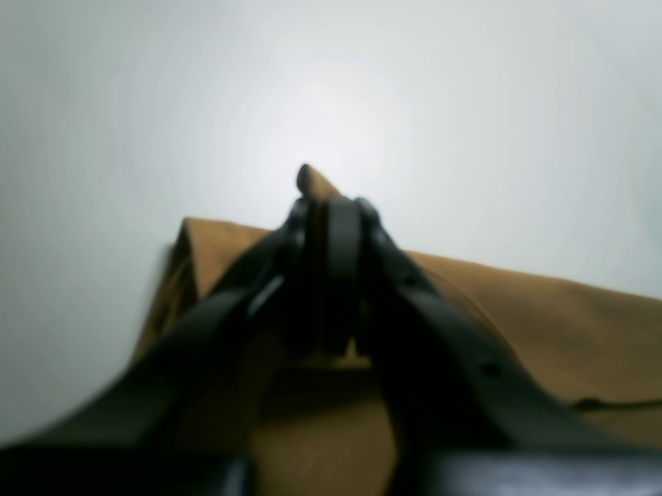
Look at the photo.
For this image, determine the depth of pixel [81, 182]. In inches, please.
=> Somewhere near 6.2 in.
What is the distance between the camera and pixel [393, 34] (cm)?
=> I'd estimate 23.0 cm.
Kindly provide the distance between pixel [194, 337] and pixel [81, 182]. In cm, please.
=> Approximately 12.9 cm.
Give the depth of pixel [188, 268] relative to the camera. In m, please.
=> Looks like 0.156 m.
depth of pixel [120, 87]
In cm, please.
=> 17.2 cm, roughly.
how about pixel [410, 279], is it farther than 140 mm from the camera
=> No.
